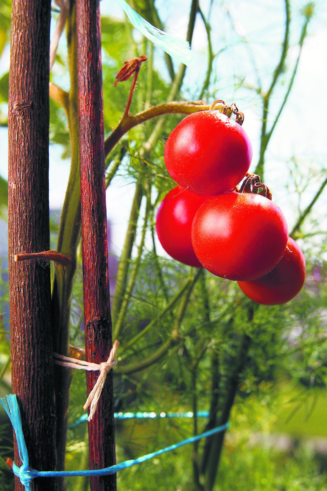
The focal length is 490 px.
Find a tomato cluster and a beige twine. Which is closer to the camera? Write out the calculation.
Tomato cluster: pixel (226, 209), depth ≈ 24.4 cm
Beige twine: pixel (90, 368), depth ≈ 27.2 cm
Depths: 24.4 < 27.2
Closer to the camera: tomato cluster
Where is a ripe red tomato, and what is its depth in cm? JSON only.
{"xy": [238, 235], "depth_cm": 24.0}
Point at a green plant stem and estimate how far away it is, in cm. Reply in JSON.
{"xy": [66, 246], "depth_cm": 28.7}
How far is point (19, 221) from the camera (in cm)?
27.6
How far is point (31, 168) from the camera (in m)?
0.28
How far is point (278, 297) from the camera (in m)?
0.28
